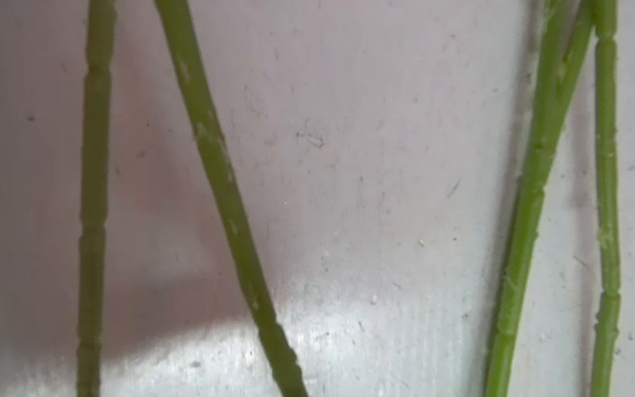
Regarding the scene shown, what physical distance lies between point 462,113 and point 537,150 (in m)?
0.027

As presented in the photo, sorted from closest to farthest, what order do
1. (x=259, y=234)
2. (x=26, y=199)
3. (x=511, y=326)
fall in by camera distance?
(x=26, y=199) < (x=259, y=234) < (x=511, y=326)

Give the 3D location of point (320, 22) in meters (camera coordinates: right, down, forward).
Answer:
(0.000, -0.038, 0.111)

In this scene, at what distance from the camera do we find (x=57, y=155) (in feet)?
0.317

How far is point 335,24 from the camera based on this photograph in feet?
0.370

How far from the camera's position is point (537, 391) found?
6.45 inches

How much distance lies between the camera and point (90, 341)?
0.354 ft

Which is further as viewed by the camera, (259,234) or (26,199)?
(259,234)

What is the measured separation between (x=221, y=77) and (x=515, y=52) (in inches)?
3.06

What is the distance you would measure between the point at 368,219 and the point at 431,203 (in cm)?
1.8

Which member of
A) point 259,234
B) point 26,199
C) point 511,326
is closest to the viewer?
point 26,199

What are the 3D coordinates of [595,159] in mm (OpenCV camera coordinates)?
(79, -11, 150)

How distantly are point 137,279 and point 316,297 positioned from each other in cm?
4.5

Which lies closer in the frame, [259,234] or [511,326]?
[259,234]

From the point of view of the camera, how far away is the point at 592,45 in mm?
141

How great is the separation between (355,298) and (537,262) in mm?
58

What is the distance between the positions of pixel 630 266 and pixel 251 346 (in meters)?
0.124

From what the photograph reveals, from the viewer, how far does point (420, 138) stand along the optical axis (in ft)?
0.419

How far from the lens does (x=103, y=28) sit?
0.095m

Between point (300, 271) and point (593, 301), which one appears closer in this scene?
point (300, 271)

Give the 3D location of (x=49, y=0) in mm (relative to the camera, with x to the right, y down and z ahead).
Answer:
(-53, -36, 90)

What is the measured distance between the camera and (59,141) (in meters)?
0.096

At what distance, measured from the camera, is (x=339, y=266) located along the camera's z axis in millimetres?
128
